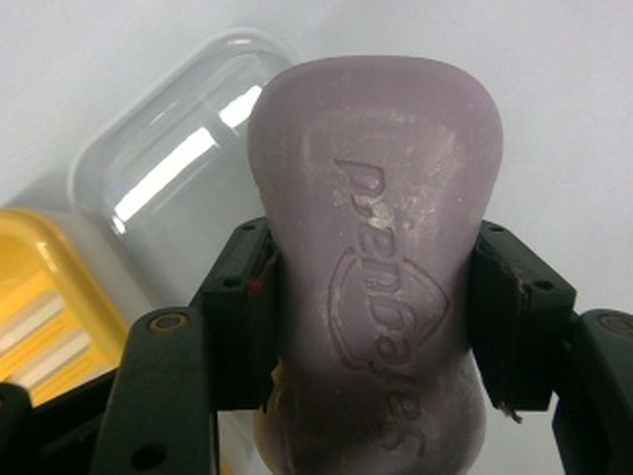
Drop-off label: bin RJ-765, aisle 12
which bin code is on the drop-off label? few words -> Bin RJ-765
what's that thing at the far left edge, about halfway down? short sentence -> It's part of a yellow plastic tray with slots in it.
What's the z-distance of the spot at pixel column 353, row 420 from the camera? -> 3 in.
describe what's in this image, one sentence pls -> A dark gripper holds a purple bar of soap over a white surface, with a clear plastic container and a yellow slotted tray behind it.
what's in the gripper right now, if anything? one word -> Soap
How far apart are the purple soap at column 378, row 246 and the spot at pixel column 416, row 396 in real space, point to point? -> 1 in.
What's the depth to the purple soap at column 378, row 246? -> 3 in.
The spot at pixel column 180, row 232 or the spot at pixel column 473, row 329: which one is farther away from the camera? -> The spot at pixel column 180, row 232.
